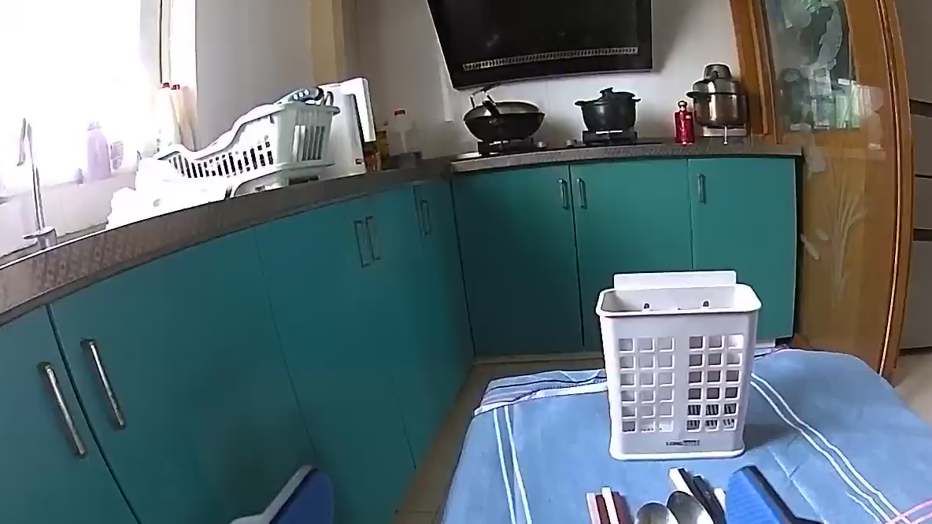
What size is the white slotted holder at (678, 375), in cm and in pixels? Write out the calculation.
Physical size ≈ 18.6 cm
Edge pixels: (678, 271), (682, 458)
Size in pixels = √((682 - 678)² + (458 - 271)²) = 187 px
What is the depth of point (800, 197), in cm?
157.9
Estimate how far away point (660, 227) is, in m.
1.657
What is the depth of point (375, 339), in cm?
105.1
